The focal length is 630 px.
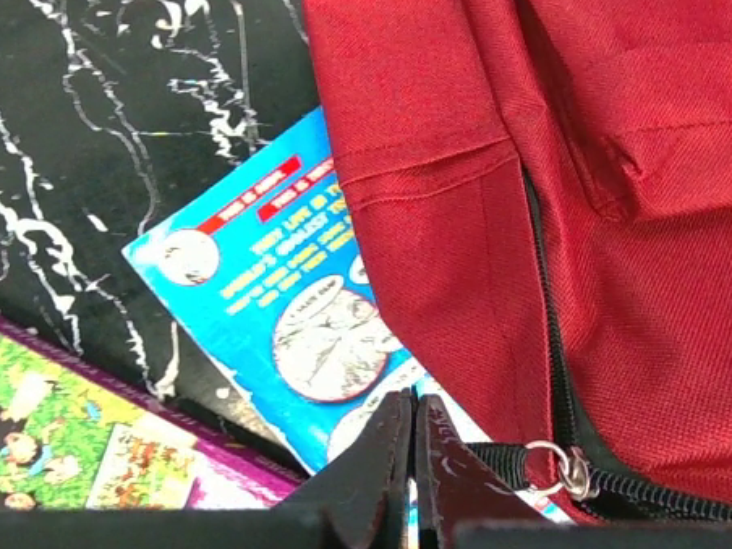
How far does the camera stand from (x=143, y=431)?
27.0 cm

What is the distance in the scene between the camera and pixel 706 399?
160 millimetres

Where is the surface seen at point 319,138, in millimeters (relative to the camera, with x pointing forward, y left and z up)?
(268, 18, 56)

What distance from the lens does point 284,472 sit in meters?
0.277

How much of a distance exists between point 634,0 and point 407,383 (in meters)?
0.161

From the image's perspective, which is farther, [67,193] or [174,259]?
[67,193]

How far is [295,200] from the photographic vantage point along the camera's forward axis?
0.871ft

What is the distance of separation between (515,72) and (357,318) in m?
0.113

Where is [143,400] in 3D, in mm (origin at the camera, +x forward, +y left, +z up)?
(279, 96, -55)

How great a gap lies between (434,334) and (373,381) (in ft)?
0.224

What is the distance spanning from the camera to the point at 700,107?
0.190m

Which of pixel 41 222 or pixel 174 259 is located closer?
pixel 174 259

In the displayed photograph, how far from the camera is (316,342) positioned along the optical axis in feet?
0.851

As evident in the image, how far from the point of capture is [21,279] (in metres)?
0.299

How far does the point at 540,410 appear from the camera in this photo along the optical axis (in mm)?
168

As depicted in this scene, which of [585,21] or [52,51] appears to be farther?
[52,51]

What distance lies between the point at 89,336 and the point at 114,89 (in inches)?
4.39
